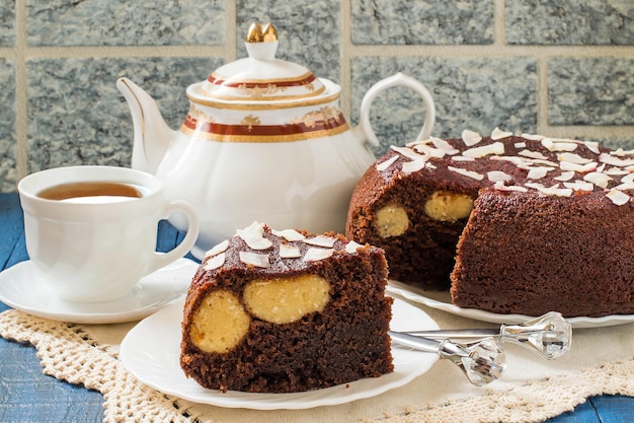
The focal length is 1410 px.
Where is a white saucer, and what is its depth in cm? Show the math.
Location: (168, 375)
Edge pixels: (120, 357), (429, 366)
Apparent size = sqrt((429 - 120)**2 + (366 - 357)**2) = 309 px
Physical size ~ 17.1 cm
Distance = focal length * physical size / apparent size = 1410 * 17.1 / 309 = 78.0 cm
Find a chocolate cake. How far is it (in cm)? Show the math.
Location: (286, 313)
Edge pixels: (182, 324), (391, 301)
Apparent size = sqrt((391 - 182)**2 + (324 - 301)**2) = 210 px
Physical size ~ 11.6 cm
Distance = focal length * physical size / apparent size = 1410 * 11.6 / 210 = 77.9 cm
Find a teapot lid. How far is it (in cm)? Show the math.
Location: (258, 75)
Edge pixels: (187, 89), (321, 80)
Apparent size = sqrt((321 - 187)**2 + (89 - 80)**2) = 134 px
Physical size ~ 9.0 cm
Distance = focal length * physical size / apparent size = 1410 * 9.0 / 134 = 94.7 cm
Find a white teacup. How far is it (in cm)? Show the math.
Location: (98, 229)
Edge pixels: (25, 225), (195, 235)
Apparent size = sqrt((195 - 25)**2 + (235 - 225)**2) = 170 px
Physical size ~ 10.3 cm
Distance = focal length * physical size / apparent size = 1410 * 10.3 / 170 = 85.4 cm
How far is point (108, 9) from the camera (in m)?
1.104
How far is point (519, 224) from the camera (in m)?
0.836
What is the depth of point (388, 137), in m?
1.149
